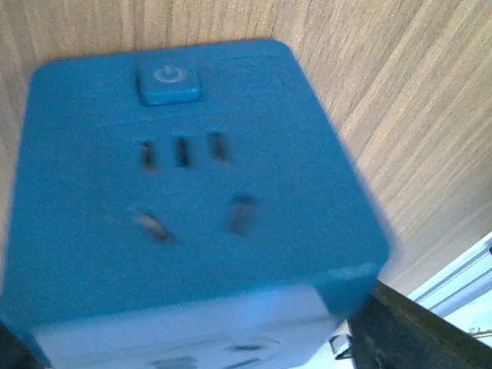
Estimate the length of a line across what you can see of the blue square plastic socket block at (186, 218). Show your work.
True span ≈ 6.3 cm
Edge pixels: (9, 237), (372, 199)
Span in the image = √((372 − 9)² + (237 − 199)²) = 365 px
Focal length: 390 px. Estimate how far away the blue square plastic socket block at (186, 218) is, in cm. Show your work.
Depth = focal length × true span / span in the image = 390 × 6.3 / 365 = 6.7 cm
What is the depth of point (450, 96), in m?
0.119
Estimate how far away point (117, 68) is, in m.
0.086
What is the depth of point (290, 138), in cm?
7.6
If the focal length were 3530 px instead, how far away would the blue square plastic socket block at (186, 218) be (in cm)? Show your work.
Depth = focal length × true span / span in the image = 3530 × 6.3 / 365 = 60.9 cm
